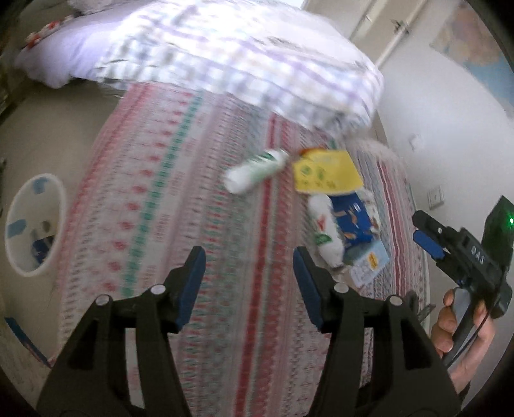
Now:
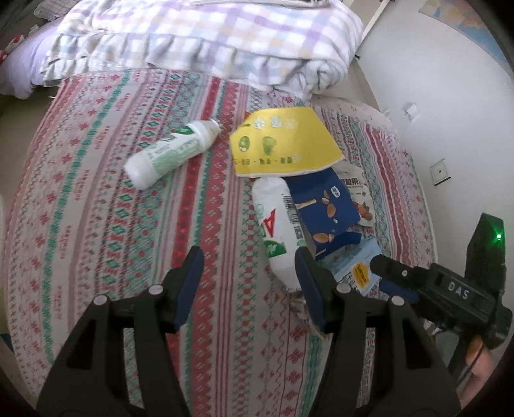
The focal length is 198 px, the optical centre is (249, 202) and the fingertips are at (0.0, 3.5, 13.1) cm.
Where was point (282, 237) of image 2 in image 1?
[329, 232]
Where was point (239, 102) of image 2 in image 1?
[294, 138]
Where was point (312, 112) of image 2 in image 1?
[347, 154]
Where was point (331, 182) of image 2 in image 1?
[354, 201]
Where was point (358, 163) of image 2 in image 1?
[370, 188]
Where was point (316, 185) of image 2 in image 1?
[345, 202]
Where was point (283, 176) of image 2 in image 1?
[328, 195]
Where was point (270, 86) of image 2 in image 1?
[313, 126]
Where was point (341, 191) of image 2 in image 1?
[361, 207]
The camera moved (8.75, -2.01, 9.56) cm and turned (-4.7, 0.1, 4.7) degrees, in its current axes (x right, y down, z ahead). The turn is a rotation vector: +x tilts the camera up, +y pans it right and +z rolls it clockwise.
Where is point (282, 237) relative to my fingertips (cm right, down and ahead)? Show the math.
Same point in image 1: (329, 232)
Lens distortion: too large to triangulate
Estimated depth ≈ 17.5 cm
Right of the camera = (x − centre x) × depth ÷ focal length = (282 − 249) × 17.5 ÷ 198 = 2.9 cm
Down from the camera = (y − centre y) × depth ÷ focal length = (237 − 202) × 17.5 ÷ 198 = 3.1 cm
Offset = (right, down, depth) − fingertips = (2.9, 3.1, 17.5) − (0.0, 3.5, 13.1) = (2.9, -0.4, 4.4) cm
Is that point where the fingertips would close? no
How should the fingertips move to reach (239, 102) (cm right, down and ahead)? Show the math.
Same point in image 1: (294, 138)
Lens distortion: too large to triangulate
Estimated depth ≈ 26.9 cm
Right of the camera ≈ -1.5 cm
Down from the camera ≈ -14.9 cm
Offset = (right, down, depth) − fingertips = (-1.5, -14.9, 26.9) − (0.0, 3.5, 13.1) = (-1.5, -18.4, 13.8) cm
Is that point where the fingertips would close? no
